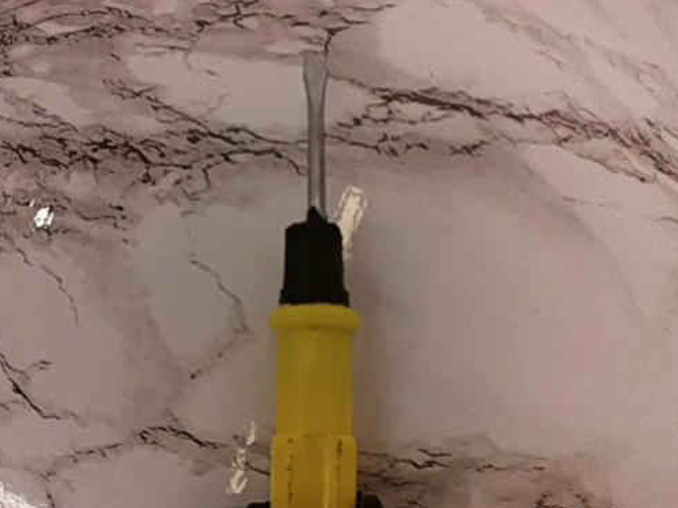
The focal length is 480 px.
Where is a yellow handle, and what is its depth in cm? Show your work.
Pixel: (314, 475)
Endpoints: (271, 459), (356, 459)
Size in the image = 356 - 271 = 85 px
True size ≈ 1.6 cm
Depth = focal length × true size / size in the image = 480 × 1.6 / 85 = 9.0 cm
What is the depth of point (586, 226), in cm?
11.8
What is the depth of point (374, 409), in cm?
10.5
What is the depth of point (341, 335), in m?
0.093
